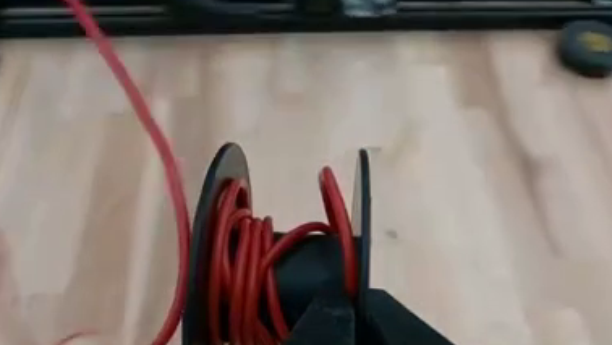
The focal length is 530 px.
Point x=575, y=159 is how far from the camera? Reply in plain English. 502 millimetres from the camera.
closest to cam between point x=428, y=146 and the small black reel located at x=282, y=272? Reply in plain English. The small black reel located at x=282, y=272 is closer.
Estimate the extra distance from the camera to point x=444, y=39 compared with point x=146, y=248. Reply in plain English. 178 millimetres behind.
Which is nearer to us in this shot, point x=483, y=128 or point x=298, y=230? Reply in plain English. That's point x=298, y=230.
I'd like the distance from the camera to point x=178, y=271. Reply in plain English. The camera is 416 millimetres from point x=178, y=271.
